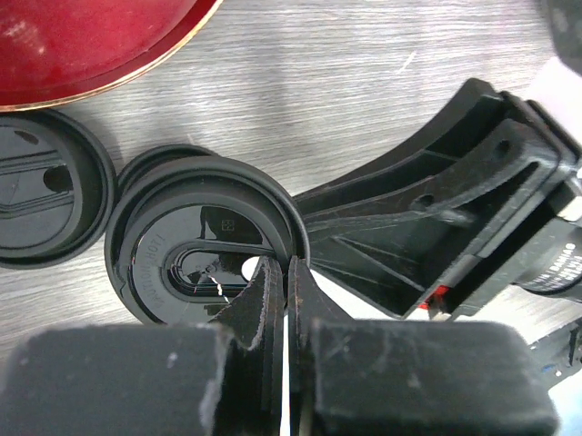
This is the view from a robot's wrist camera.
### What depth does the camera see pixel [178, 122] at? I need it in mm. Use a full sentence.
The estimated depth of pixel [178, 122] from the camera is 230 mm.

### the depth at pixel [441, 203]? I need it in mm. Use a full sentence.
The depth of pixel [441, 203] is 135 mm.

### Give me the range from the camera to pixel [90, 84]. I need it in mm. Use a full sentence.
In camera coordinates, pixel [90, 84] has a depth of 189 mm.

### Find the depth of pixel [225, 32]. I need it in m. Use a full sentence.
From the lens, pixel [225, 32] is about 0.229 m away.

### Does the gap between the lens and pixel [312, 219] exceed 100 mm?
yes

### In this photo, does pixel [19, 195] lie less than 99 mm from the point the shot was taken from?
no

